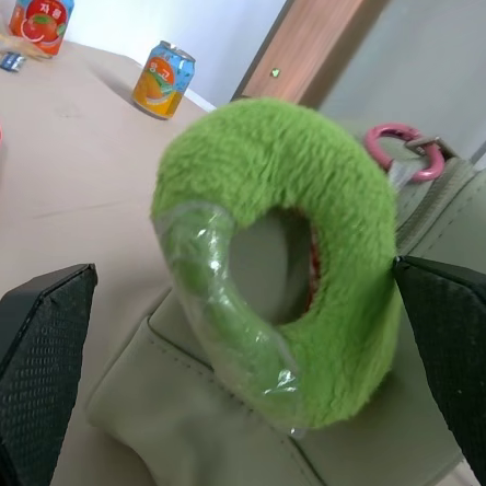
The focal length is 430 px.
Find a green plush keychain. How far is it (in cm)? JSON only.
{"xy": [259, 155], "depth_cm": 9.2}
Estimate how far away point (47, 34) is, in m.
0.51
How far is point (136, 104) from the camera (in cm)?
58.0
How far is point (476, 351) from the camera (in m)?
0.07
